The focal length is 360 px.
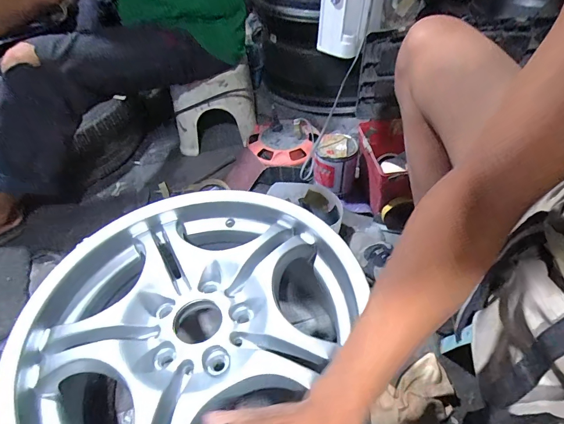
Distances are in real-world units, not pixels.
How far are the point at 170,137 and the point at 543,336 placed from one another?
0.985 m

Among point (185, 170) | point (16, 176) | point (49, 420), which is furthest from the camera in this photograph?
point (185, 170)

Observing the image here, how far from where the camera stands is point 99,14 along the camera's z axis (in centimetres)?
101.2

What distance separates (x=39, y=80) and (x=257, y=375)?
23.62 inches

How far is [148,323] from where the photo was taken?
19.33 inches

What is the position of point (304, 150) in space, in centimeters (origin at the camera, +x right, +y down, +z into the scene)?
(5.8, -15.6, 90.6)

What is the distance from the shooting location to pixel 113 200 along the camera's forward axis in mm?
933

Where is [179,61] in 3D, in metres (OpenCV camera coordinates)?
(-0.243, -0.358, 0.847)

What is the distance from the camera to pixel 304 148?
0.904 meters

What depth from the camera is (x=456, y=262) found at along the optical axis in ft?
1.026

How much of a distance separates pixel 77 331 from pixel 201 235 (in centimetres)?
24.4

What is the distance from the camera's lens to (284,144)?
909 mm

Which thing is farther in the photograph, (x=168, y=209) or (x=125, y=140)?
(x=125, y=140)

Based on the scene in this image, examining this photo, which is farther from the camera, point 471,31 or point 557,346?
point 471,31

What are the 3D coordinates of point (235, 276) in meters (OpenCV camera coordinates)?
(-0.069, 0.096, 0.534)

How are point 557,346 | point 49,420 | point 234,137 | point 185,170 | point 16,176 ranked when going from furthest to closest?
point 234,137
point 185,170
point 16,176
point 49,420
point 557,346

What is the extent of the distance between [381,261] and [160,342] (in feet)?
1.399

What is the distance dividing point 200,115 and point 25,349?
2.178 feet

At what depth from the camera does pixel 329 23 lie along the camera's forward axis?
726 mm

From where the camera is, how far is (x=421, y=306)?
0.314m

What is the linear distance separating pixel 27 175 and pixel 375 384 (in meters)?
0.765

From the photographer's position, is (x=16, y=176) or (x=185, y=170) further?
(x=185, y=170)

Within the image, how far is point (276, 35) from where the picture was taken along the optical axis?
40.60 inches
